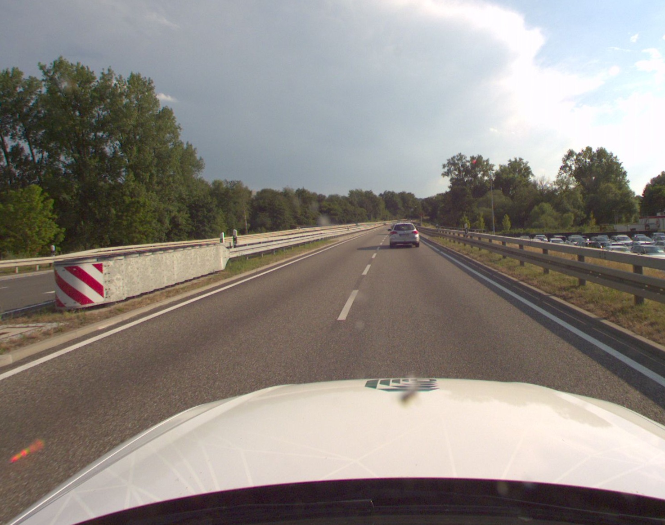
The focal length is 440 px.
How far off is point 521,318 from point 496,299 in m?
1.67

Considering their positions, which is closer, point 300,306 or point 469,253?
point 300,306

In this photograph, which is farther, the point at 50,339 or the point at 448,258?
the point at 448,258

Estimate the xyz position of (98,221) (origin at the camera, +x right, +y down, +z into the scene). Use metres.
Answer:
(-39.84, -7.45, 82.96)

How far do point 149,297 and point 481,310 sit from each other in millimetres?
7088

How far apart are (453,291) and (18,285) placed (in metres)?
17.0

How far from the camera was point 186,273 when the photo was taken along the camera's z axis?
11.7m

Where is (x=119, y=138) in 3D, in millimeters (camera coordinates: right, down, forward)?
(-37919, -22702, 84140)

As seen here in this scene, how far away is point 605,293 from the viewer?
7023 millimetres

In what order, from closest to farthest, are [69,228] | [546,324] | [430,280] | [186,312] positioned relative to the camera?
[546,324] < [186,312] < [430,280] < [69,228]

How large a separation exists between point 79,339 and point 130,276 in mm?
2738

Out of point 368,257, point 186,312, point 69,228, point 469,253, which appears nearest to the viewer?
point 186,312

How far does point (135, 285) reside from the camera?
30.4 feet

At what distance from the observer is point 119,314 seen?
794cm

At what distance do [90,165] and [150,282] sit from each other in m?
82.0

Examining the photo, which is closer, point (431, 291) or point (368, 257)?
point (431, 291)

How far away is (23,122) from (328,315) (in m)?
100

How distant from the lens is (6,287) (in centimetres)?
1765

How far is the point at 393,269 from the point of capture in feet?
48.9

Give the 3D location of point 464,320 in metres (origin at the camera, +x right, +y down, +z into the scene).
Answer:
(2.10, 0.89, 6.68)

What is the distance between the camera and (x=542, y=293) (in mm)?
8330

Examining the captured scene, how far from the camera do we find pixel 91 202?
84.9 metres

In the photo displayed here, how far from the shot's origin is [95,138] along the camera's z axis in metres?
83.4
